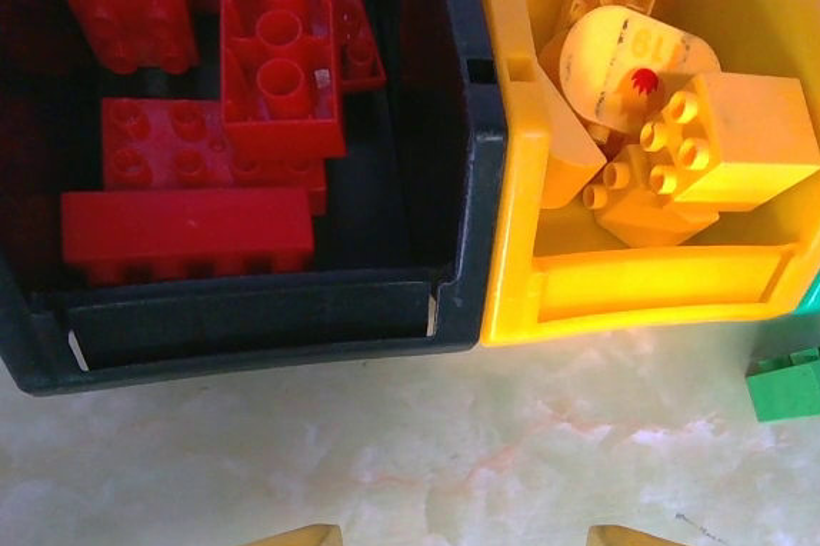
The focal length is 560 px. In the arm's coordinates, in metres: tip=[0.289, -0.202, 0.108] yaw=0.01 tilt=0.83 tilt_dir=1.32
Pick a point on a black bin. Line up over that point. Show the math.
Black bin: pixel (257, 336)
Where the gripper would land: (386, 510)
Error right in the picture ≈ -0.042 m
Error up in the picture ≈ 0.044 m
Picture right, in the arm's axes = (cos(yaw), sin(yaw)) = (cos(0.01), sin(0.01)) = (1.000, 0.010)
Picture up, in the arm's axes = (-sin(yaw), cos(yaw)) = (-0.010, 1.000)
Move = error right × picture right + error up × picture up = -0.042 × (1.000, 0.010) + 0.044 × (-0.010, 1.000) = (-0.042, 0.044) m
Goal = tip + move = (0.289, -0.202) + (-0.042, 0.044) = (0.247, -0.158) m
Length of the move = √((-0.042)² + 0.044²) = 0.061 m
Lined up to begin with (within 0.02 m)? 0.061 ≥ 0.02, so no
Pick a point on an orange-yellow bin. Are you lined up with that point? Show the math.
Orange-yellow bin: pixel (643, 286)
Where the gripper would land: (386, 510)
Error right in the picture ≈ 0.073 m
Error up in the picture ≈ 0.070 m
Picture right, in the arm's axes = (cos(yaw), sin(yaw)) = (cos(0.01), sin(0.01)) = (1.000, 0.010)
Picture up, in the arm's axes = (-sin(yaw), cos(yaw)) = (-0.010, 1.000)
Move = error right × picture right + error up × picture up = 0.073 × (1.000, 0.010) + 0.070 × (-0.010, 1.000) = (0.072, 0.071) m
Goal = tip + move = (0.289, -0.202) + (0.072, 0.071) = (0.361, -0.131) m
Length of the move = √(0.072² + 0.071²) = 0.101 m
Lined up (within 0.02 m)? 0.101 ≥ 0.02, so no
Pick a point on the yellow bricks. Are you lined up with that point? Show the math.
Yellow bricks: pixel (729, 129)
Where the gripper would land: (386, 510)
Error right in the picture ≈ 0.087 m
Error up in the picture ≈ 0.111 m
Picture right, in the arm's axes = (cos(yaw), sin(yaw)) = (cos(0.01), sin(0.01)) = (1.000, 0.010)
Picture up, in the arm's axes = (-sin(yaw), cos(yaw)) = (-0.010, 1.000)
Move = error right × picture right + error up × picture up = 0.087 × (1.000, 0.010) + 0.111 × (-0.010, 1.000) = (0.086, 0.112) m
Goal = tip + move = (0.289, -0.202) + (0.086, 0.112) = (0.375, -0.090) m
Length of the move = √(0.086² + 0.112²) = 0.141 m
Lined up (within 0.02 m)? 0.141 ≥ 0.02, so no
